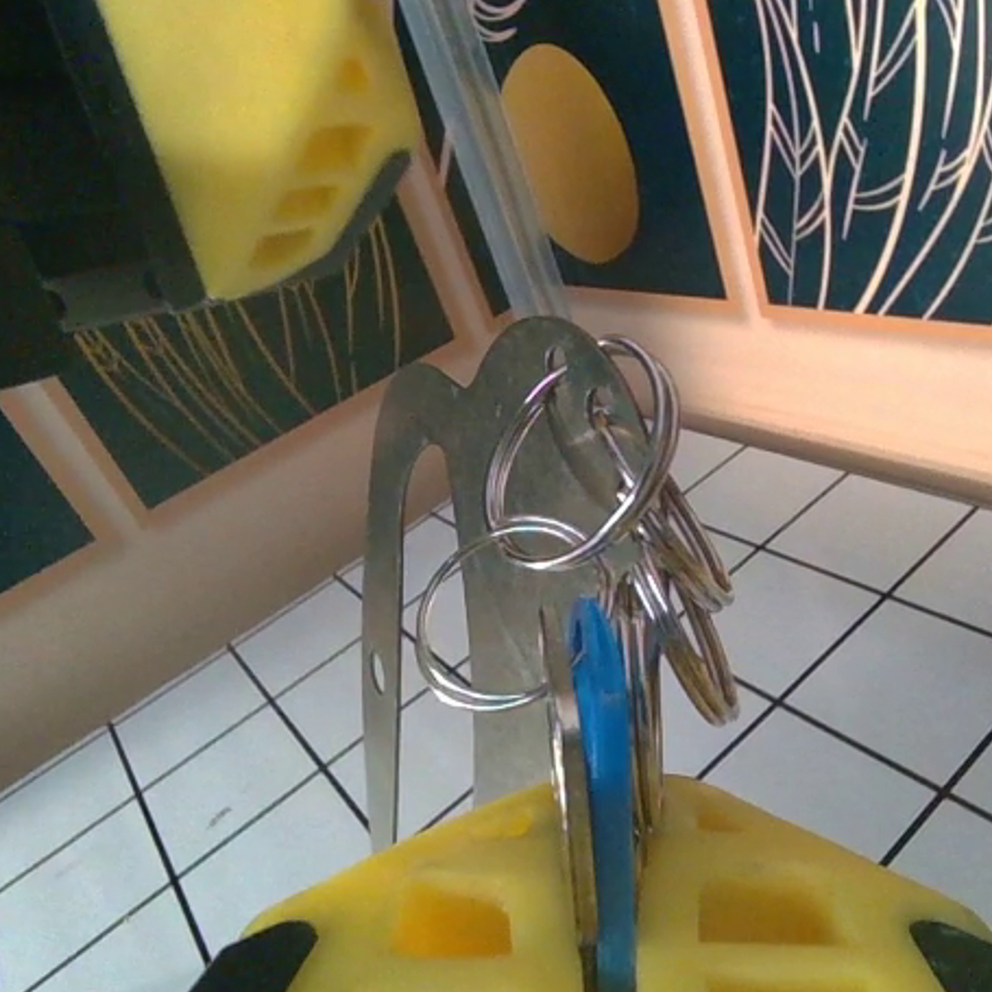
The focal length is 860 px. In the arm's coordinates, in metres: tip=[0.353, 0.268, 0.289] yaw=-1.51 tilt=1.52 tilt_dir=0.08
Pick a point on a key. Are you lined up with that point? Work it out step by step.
Key: pixel (596, 833)
Where the gripper would land if it went straight down: below the image
Error right in the image ~ 0.005 m
Error up in the image ~ -0.019 m (measured parallel to the ground, though from here the point appears above the landing spot)
Image right, in the arm's axes = (cos(yaw), sin(yaw)) = (cos(-1.51), sin(-1.51)) = (0.061, -0.998)
Image up, in the arm's axes = (-sin(yaw), cos(yaw)) = (0.998, 0.061)
Move = error right * image right + error up * image up = 0.005 * (0.061, -0.998) + (-0.019) * (0.998, 0.061) = (-0.019, -0.006) m
Goal = tip + move = (0.353, 0.268) + (-0.019, -0.006) = (0.334, 0.262) m
Distance to move = sqrt((-0.019)**2 + (-0.006)**2) = 0.01992 m
Lined up (within 0.02 m)? 0.01992 < 0.02, so yes
